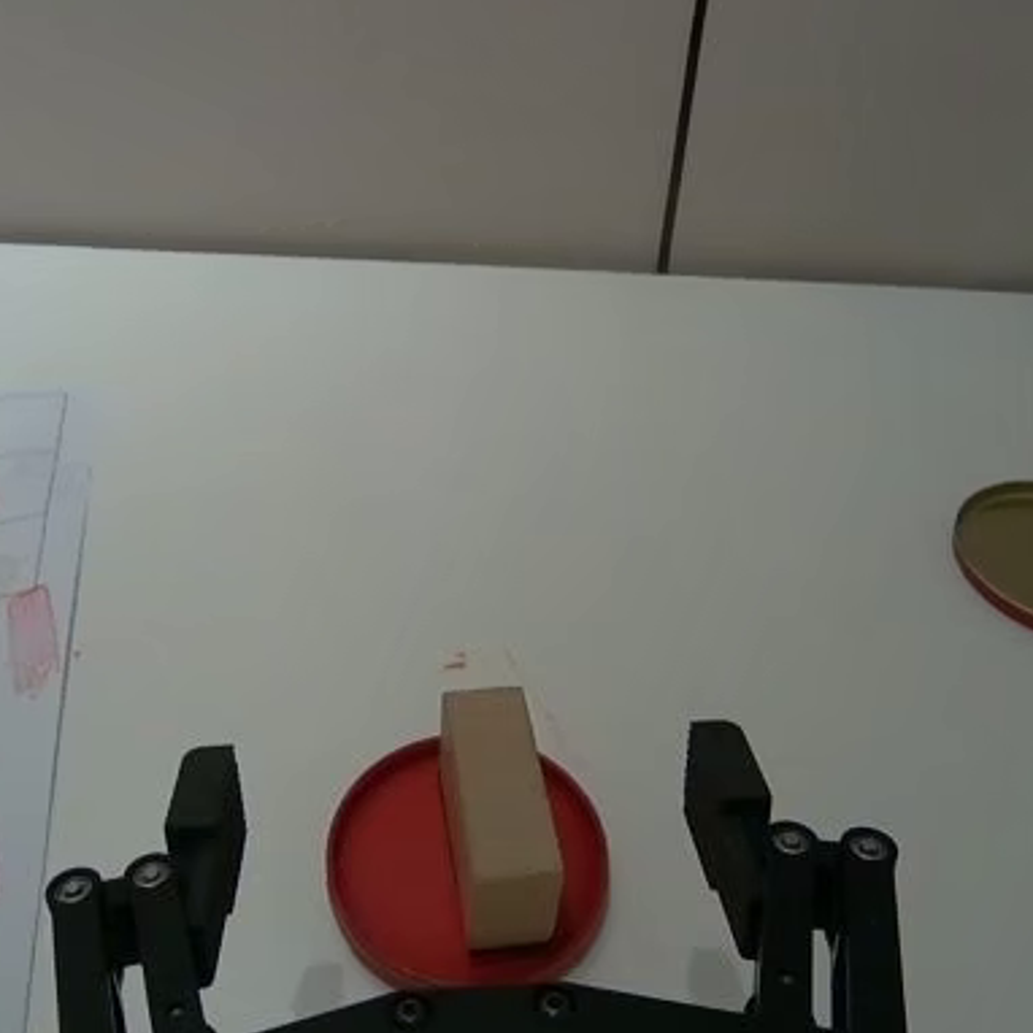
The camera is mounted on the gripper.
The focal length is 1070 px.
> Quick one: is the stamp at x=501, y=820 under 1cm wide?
No.
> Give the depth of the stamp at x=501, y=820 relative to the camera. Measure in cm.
The depth of the stamp at x=501, y=820 is 22cm.
